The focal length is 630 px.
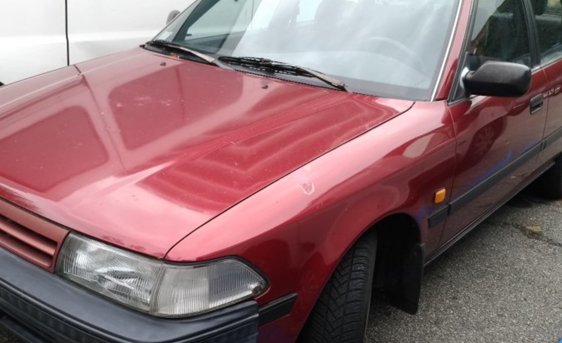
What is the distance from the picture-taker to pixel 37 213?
1.77 meters

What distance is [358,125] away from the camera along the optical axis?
2.27 m

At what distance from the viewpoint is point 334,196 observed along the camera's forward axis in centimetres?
194

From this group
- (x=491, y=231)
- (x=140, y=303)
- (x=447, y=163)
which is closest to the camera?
(x=140, y=303)

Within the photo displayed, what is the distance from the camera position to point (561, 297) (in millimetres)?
3212

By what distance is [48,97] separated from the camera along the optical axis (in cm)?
247

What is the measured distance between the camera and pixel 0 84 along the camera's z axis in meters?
3.56

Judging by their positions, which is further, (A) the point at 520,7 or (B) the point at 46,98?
(A) the point at 520,7

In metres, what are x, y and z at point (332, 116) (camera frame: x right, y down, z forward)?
(0.19, -0.20, 2.32)

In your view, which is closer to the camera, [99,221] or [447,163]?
[99,221]

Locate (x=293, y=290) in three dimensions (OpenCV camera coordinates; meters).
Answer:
(0.04, 0.35, 1.83)

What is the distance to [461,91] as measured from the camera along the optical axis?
2623mm

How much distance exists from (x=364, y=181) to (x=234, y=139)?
0.45m

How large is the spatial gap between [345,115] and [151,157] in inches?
29.8

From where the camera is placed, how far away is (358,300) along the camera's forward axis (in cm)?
208

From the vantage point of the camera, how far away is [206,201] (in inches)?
69.2

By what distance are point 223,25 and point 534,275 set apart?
6.86 feet

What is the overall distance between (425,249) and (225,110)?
99cm

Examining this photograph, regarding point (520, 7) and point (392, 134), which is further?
point (520, 7)

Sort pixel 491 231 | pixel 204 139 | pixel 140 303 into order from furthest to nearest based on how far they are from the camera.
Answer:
pixel 491 231 > pixel 204 139 > pixel 140 303

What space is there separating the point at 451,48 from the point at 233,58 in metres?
0.93

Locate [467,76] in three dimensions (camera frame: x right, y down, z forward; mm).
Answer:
(742, -377, 2571)

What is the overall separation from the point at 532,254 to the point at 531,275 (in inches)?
10.8
